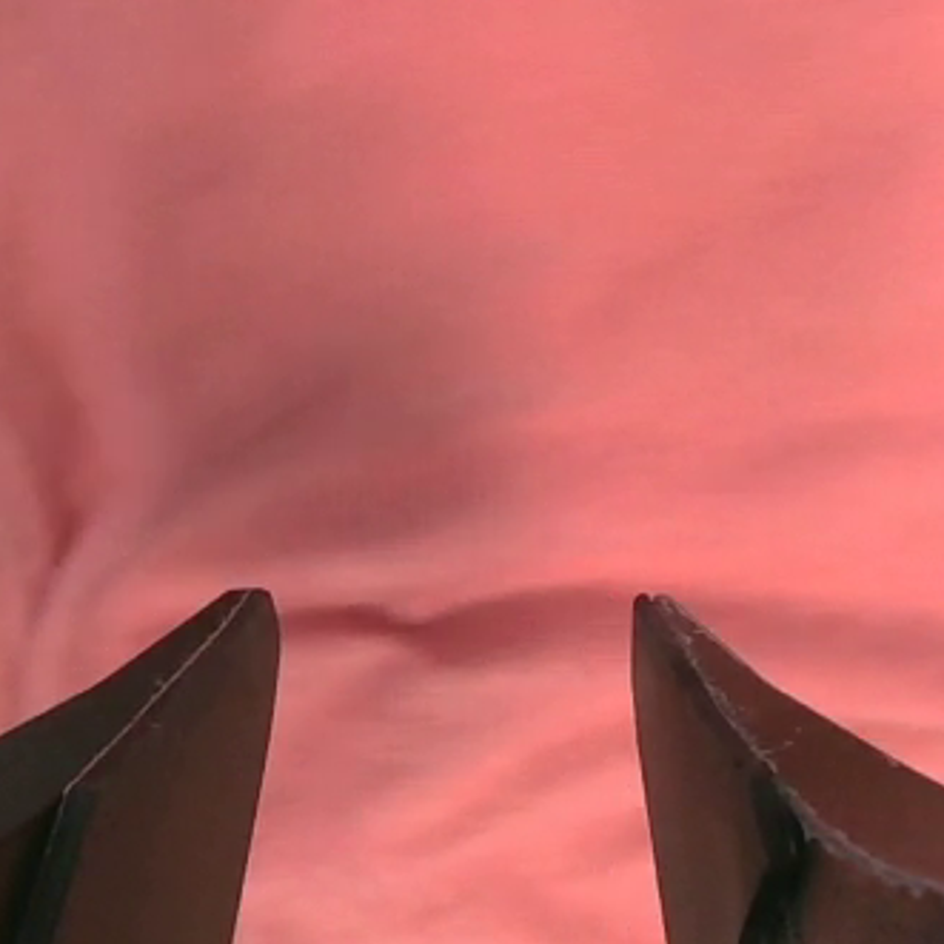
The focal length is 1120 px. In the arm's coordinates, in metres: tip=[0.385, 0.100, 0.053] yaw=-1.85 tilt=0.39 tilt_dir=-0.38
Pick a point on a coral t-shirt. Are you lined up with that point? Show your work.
Coral t-shirt: at (457, 192)
Where the gripper would land: (449, 465)
Error right in the image ≈ 0.002 m
Error up in the image ≈ 0.046 m
Image right, in the arm's axes = (cos(yaw), sin(yaw)) = (cos(-1.85), sin(-1.85)) = (-0.276, -0.961)
Image up, in the arm's axes = (-sin(yaw), cos(yaw)) = (0.961, -0.276)
Move = error right · image right + error up · image up = 0.002 · (-0.276, -0.961) + 0.046 · (0.961, -0.276) = (0.044, -0.015) m
New position = tip + move = (0.385, 0.100) + (0.044, -0.015) = (0.429, 0.085) m
Length of the move = √(0.044² + (-0.015)²) = 0.046 m
Lined up (within 0.02 m)? 0.046 ≥ 0.02, so no
